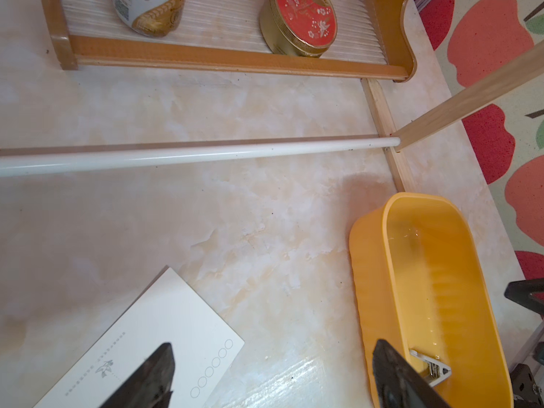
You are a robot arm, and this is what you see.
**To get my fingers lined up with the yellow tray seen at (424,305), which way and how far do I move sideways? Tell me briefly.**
8.3 inches to the right, approximately.

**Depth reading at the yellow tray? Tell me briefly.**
Roughly 13.2 inches from the viewpoint.

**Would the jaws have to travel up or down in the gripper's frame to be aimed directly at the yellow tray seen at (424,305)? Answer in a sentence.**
It's down in the gripper's frame.

